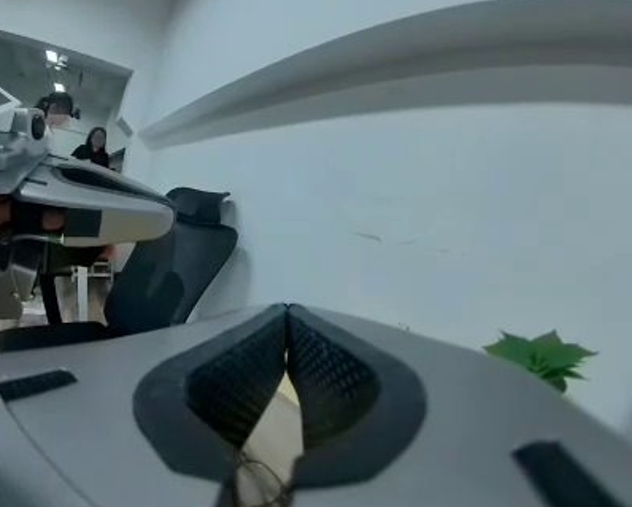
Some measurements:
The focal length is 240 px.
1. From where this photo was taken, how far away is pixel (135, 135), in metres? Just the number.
1.632
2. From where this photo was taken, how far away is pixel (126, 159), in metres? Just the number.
1.703
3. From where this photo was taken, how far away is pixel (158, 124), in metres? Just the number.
1.282
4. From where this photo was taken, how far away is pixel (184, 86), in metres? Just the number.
0.974
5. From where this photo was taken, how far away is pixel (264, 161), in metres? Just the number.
0.828
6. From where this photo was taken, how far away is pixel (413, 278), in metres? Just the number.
0.561
